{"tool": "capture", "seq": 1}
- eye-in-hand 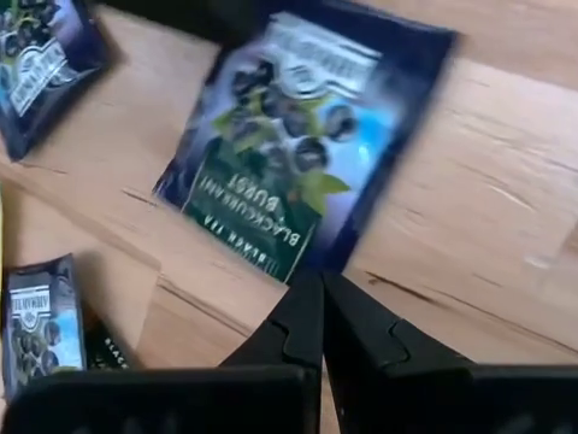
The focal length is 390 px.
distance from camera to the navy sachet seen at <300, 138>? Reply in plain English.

The navy sachet seen at <300, 138> has a depth from the camera of 100 mm.

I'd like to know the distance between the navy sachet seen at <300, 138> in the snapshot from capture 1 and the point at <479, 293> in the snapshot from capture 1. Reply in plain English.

The direct distance between the navy sachet seen at <300, 138> in the snapshot from capture 1 and the point at <479, 293> in the snapshot from capture 1 works out to 56 mm.

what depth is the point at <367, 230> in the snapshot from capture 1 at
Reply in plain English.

The depth of the point at <367, 230> in the snapshot from capture 1 is 96 mm.

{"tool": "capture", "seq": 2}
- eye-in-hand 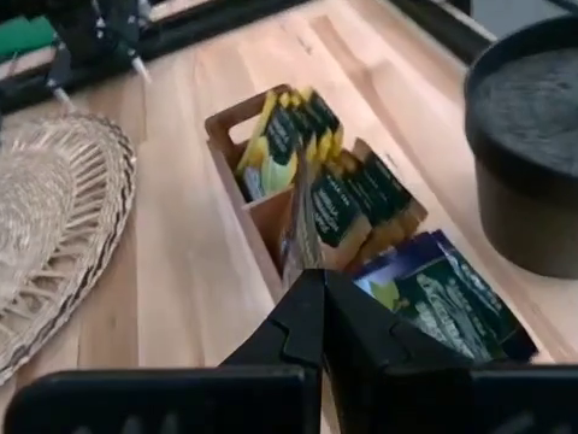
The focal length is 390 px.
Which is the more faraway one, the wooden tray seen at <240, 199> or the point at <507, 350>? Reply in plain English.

In terms of distance to the camera, between the wooden tray seen at <240, 199> and the point at <507, 350> the larger belongs to the wooden tray seen at <240, 199>.

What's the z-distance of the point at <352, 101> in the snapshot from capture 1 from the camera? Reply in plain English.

The z-distance from the camera to the point at <352, 101> in the snapshot from capture 1 is 94 mm.

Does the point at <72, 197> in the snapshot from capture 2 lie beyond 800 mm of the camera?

No.

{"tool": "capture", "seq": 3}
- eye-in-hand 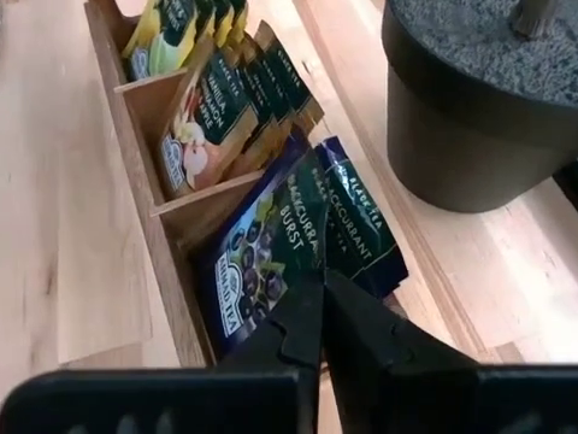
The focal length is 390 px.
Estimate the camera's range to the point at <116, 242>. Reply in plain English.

In camera coordinates, the point at <116, 242> has a depth of 209 mm.

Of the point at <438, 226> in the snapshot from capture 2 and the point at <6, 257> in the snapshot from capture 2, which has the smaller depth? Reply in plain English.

Of the point at <438, 226> in the snapshot from capture 2 and the point at <6, 257> in the snapshot from capture 2, the shallower in depth is the point at <438, 226> in the snapshot from capture 2.

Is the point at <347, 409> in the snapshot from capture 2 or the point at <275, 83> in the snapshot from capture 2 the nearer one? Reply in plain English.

Weighing the point at <347, 409> in the snapshot from capture 2 against the point at <275, 83> in the snapshot from capture 2 for camera distance, the nearer is the point at <347, 409> in the snapshot from capture 2.

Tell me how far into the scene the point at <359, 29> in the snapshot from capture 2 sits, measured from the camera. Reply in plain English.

The depth at the point at <359, 29> in the snapshot from capture 2 is 445 mm.

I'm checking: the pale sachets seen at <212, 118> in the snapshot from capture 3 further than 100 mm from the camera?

Yes.

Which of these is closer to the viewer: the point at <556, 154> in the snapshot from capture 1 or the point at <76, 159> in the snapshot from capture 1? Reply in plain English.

In the comparison between the point at <556, 154> in the snapshot from capture 1 and the point at <76, 159> in the snapshot from capture 1, the closer to the camera is the point at <556, 154> in the snapshot from capture 1.

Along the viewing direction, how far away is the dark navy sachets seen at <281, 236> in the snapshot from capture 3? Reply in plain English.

The depth at the dark navy sachets seen at <281, 236> in the snapshot from capture 3 is 140 mm.

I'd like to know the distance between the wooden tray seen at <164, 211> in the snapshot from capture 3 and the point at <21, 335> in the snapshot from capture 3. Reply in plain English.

A straight line from the wooden tray seen at <164, 211> in the snapshot from capture 3 to the point at <21, 335> in the snapshot from capture 3 would be 100 mm long.

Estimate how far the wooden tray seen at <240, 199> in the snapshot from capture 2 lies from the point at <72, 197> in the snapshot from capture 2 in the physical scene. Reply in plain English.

A straight line from the point at <72, 197> in the snapshot from capture 2 to the wooden tray seen at <240, 199> in the snapshot from capture 2 would be 204 mm long.

